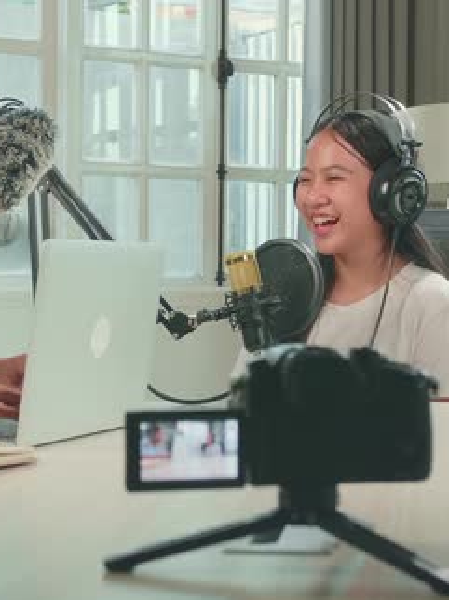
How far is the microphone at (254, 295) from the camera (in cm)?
152.6
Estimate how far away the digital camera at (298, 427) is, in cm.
62.5
